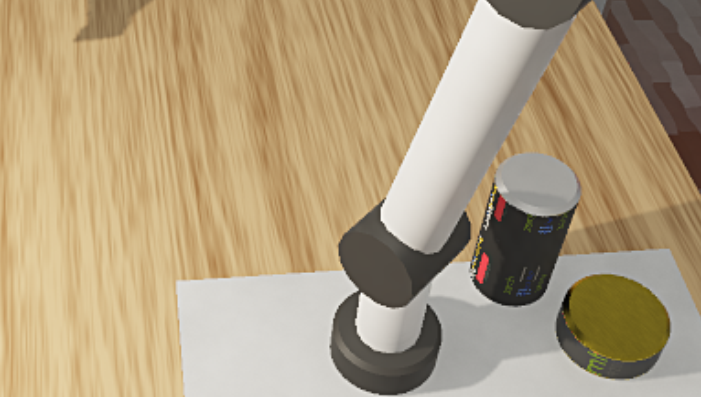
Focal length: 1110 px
Operator: Does the surface at (597, 315) lie farther from the camera than the surface at (116, 75)? Write 1 for yes and 0 for no.
Robot: 0
Operator: How far does the camera sit from the surface at (568, 64)? (Unit: millimeters) Answer in a sentence.
Robot: The camera is separated from the surface at (568, 64) by 1147 mm.
Operator: How far does the camera sit from the can at (612, 326)? (Unit: millimeters) Answer in a sentence.
Robot: Seen from the camera, the can at (612, 326) lies at a depth of 877 mm.
Operator: Please tell me the depth of the surface at (500, 200) as seen from the camera. (Unit: millimeters) Answer in a sentence.
Robot: Seen from the camera, the surface at (500, 200) lies at a depth of 850 mm.
Operator: I'd like the distance from the camera to the surface at (377, 370). (Unit: millimeters) Answer in a sentence.
Robot: By my estimate, the surface at (377, 370) is 830 mm from the camera.
Operator: If you measured straight from the surface at (493, 224) to the can at (612, 326) with a ruler, what would you get? (Unit: millimeters) Answer in a sentence.
Robot: The direct distance between the surface at (493, 224) and the can at (612, 326) works out to 123 mm.
Operator: How far is the surface at (493, 224) from where the picture was taken? (Unit: millimeters) Answer in a sentence.
Robot: Looking through the camera, the surface at (493, 224) is about 871 mm away.
Operator: What's the distance from my viewpoint to the surface at (621, 185)? (Unit: millimeters) Answer in a sentence.
Robot: Relative to the camera, the surface at (621, 185) sits at a depth of 1036 mm.
